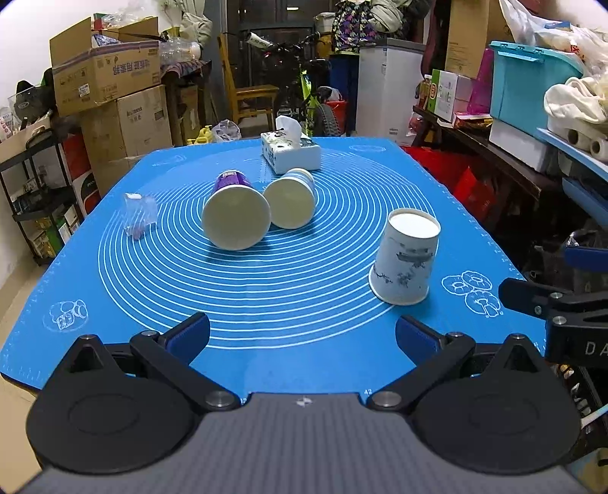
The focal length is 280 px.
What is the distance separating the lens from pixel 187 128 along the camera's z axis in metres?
1.510

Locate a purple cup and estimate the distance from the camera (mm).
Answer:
(233, 213), 310 mm

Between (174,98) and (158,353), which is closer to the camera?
(158,353)

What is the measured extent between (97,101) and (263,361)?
103.7 centimetres

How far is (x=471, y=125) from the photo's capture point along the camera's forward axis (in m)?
0.826

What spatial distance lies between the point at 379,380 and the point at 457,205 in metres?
0.353

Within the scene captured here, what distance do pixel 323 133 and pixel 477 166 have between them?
0.632 m

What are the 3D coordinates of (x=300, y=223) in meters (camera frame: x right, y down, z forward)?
(-0.005, -0.032, 0.363)

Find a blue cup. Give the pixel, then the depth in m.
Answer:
[292, 198], 0.347 m

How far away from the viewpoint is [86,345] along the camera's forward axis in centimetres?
7.0

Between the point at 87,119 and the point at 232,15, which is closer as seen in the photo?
the point at 87,119

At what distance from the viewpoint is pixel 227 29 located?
183.5 centimetres

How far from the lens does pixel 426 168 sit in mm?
1088

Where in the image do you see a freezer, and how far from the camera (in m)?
(387, 84), 1.308 m

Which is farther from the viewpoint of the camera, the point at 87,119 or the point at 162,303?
the point at 87,119

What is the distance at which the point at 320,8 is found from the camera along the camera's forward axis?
2238 millimetres

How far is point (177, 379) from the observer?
65mm

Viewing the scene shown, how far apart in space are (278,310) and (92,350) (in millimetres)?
200

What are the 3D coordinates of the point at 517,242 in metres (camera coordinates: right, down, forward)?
(0.674, -0.021, 0.714)

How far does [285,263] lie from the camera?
1.046 ft
